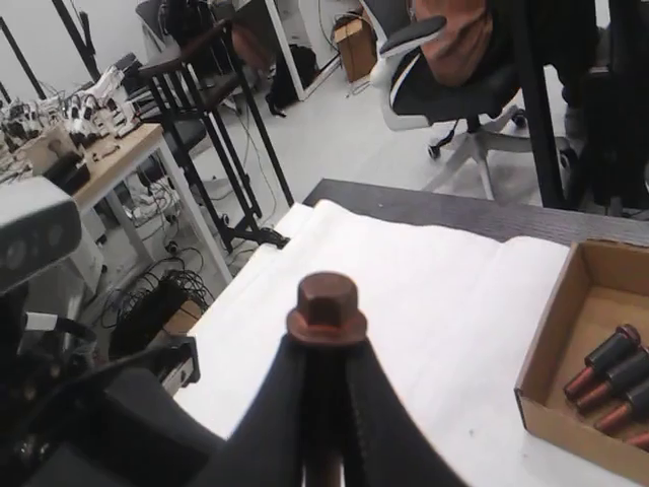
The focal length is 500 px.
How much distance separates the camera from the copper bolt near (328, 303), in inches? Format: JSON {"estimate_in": 4.2}
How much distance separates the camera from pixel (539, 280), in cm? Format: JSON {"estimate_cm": 49.7}
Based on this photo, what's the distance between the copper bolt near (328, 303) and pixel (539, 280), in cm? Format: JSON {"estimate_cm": 44.3}
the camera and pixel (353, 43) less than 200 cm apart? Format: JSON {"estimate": false}
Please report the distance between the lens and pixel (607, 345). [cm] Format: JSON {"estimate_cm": 40.3}
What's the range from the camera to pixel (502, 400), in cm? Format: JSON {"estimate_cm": 41.7}
